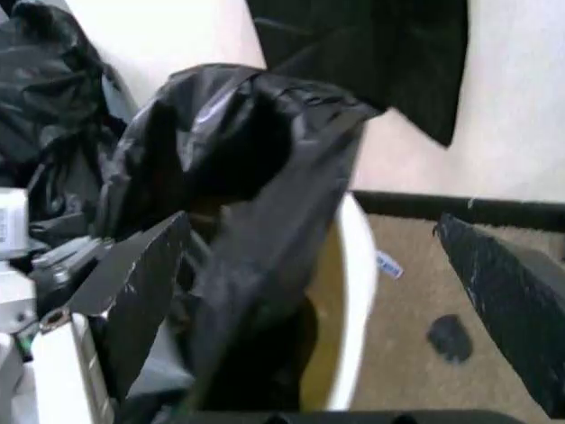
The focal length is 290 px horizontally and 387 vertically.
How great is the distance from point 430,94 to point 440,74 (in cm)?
2.8

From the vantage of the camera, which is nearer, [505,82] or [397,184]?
[505,82]

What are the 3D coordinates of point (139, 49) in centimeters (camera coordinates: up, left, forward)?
(25.7, 30.1, 60.9)

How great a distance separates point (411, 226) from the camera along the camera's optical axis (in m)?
0.61

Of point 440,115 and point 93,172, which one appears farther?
point 93,172

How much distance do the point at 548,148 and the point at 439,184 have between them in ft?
0.52

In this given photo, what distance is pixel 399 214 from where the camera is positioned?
62.5 centimetres

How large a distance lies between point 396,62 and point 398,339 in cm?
35.0

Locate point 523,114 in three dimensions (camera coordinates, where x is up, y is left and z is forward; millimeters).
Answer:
(106, -350, 423)

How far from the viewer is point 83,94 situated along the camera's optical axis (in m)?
0.64

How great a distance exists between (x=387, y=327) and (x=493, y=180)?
26.5 centimetres

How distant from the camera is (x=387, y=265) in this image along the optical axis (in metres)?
0.59

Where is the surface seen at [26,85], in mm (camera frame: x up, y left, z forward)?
(191, 514, 578)

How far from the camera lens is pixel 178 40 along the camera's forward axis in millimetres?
561

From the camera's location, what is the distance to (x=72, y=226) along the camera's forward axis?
1.820 ft

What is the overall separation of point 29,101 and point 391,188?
29.44 inches

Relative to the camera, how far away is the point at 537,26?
1.172ft

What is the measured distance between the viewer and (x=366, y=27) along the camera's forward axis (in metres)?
0.42

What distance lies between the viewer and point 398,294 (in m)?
0.56

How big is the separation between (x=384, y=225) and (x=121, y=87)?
0.65m

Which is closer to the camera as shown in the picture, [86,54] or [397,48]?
[397,48]
